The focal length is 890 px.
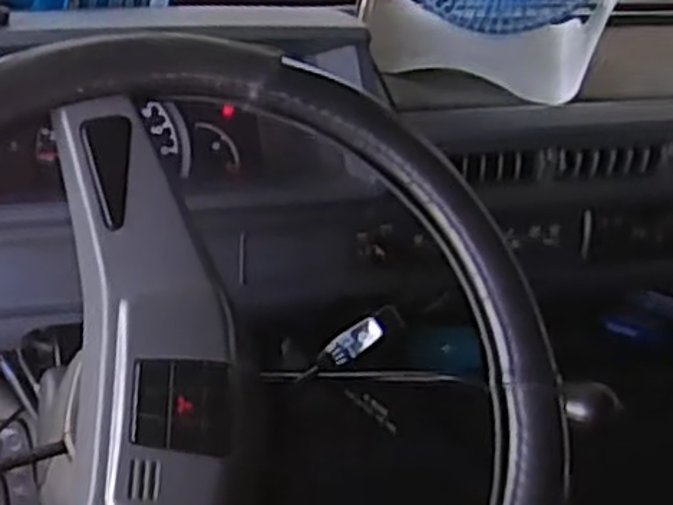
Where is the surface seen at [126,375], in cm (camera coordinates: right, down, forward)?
(-10.8, 6.3, 44.4)

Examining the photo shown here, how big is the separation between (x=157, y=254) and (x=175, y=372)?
65 mm

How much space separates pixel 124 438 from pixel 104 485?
2.5cm

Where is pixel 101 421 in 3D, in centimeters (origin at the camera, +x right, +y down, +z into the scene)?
(-12.0, 8.6, 43.7)

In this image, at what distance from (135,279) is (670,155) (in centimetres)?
49.6

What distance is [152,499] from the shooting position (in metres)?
0.425

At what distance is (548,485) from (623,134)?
368mm

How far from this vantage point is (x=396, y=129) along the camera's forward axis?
0.511 metres

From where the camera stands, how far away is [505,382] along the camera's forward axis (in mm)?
484

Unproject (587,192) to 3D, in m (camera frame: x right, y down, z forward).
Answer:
(0.203, -0.047, 0.780)

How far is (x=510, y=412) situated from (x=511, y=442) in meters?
0.016

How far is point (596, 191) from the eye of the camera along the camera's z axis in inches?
30.81

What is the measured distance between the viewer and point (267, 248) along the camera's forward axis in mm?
742

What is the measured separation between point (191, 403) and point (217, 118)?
1.041 ft

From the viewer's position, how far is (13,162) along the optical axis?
2.139 feet

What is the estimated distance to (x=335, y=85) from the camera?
0.507 metres

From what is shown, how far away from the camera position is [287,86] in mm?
499

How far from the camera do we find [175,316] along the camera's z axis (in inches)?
18.21
